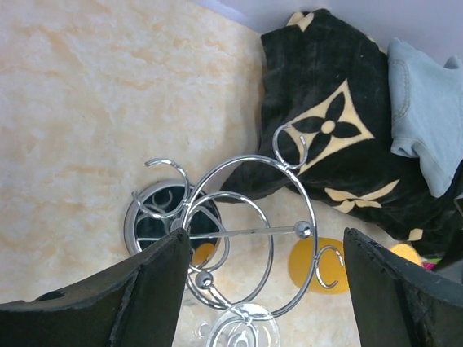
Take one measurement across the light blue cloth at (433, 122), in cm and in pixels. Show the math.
True size ≈ 24.5 cm
Edge pixels: (432, 59), (436, 196)
Apparent size = √((436 - 432)² + (196 - 59)²) = 137 px
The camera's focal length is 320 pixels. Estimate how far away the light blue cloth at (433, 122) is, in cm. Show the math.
Depth = focal length × true size / apparent size = 320 × 24.5 / 137 = 57.2 cm
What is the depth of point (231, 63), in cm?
59.2
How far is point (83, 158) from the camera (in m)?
0.429
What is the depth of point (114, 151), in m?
0.454
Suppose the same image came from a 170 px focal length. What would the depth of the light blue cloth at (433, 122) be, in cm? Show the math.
Depth = focal length × true size / apparent size = 170 × 24.5 / 137 = 30.4 cm
